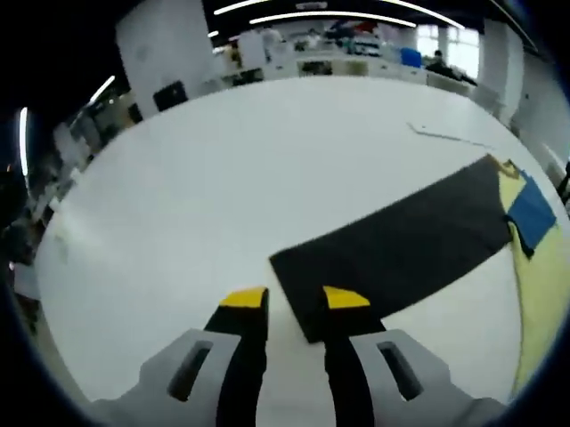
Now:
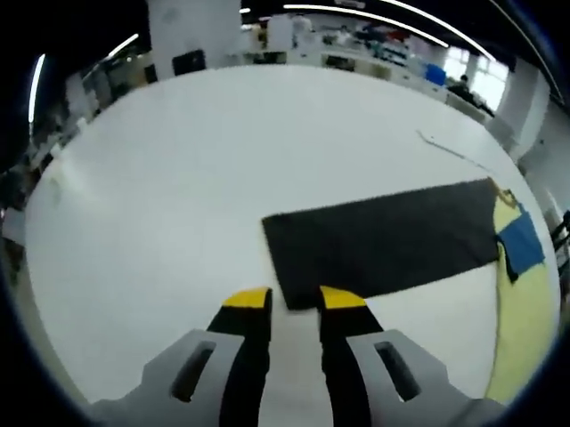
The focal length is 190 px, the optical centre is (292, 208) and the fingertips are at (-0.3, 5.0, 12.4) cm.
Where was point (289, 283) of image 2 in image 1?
[301, 308]
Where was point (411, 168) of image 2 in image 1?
[408, 167]
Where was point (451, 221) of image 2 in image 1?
[459, 214]
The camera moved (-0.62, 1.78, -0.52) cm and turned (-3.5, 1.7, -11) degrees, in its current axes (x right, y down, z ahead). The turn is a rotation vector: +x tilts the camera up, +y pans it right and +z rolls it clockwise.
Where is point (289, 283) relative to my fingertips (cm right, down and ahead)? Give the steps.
In image 1: (301, 308)
Lens distortion: too large to triangulate
Depth ~ 13.6 cm
Right of the camera ~ -0.2 cm
Down from the camera ~ 5.7 cm
From the fingertips = (right, down, depth) - fingertips = (-0.2, 5.7, 13.6) - (-0.3, 5.0, 12.4) = (0.1, 0.7, 1.2) cm
Would closing now pinch that exact spot? maybe
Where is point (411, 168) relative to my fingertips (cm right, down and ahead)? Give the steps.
In image 1: (408, 167)
Lens distortion: too large to triangulate
Depth ~ 23.1 cm
Right of the camera ~ 17.2 cm
Down from the camera ~ -5.8 cm
From the fingertips = (right, down, depth) - fingertips = (17.2, -5.8, 23.1) - (-0.3, 5.0, 12.4) = (17.5, -10.8, 10.7) cm
Would closing now pinch that exact spot? no
